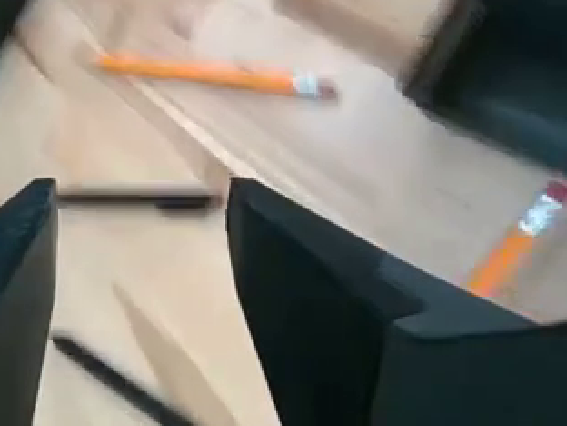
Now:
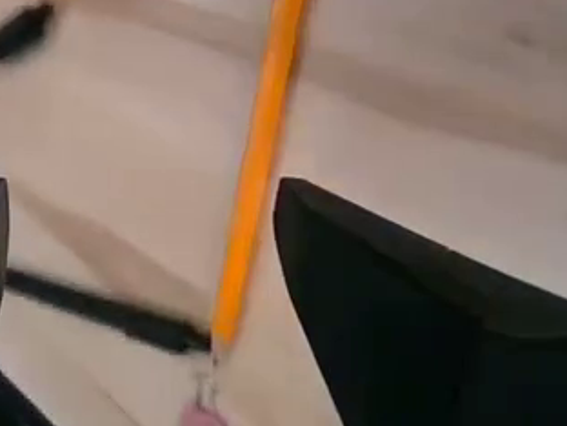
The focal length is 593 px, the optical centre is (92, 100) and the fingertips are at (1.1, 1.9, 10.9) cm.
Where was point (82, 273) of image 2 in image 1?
[148, 376]
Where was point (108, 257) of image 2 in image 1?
[172, 371]
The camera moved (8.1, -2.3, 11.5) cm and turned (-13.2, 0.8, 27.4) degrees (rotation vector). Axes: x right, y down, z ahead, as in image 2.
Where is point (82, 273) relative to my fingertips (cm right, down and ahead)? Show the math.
In image 1: (148, 376)
Lens distortion: small
Corrected for the turn = (148, 376) rotated by (13.2, -0.8, -27.4) degrees = (218, 178)
Parallax in x = 218 - 82 = 136 px
Pixels from centre = 218 - 92 = 126 px
Depth = (focal length · move right - pixels from centre · move ahead) / parallax = (593 · 8.1 - 126 · 11.5) / 136 = (4803.3 - 1449) / 136 = 3354.3 / 136 = 24.7 cm
Right of the camera = (x - centre x) · depth / focal length = (82 - 92) · 24.7 / 593 = -0.4 cm
Down from the camera = (y - centre y) · depth / focal length = (273 - 100) · 24.7 / 593 = 7.2 cm
Offset = (right, down, depth) - fingertips = (-0.4, 7.2, 24.7) - (1.1, 1.9, 10.9) = (-1.5, 5.3, 13.8) cm
Between the fingers? no
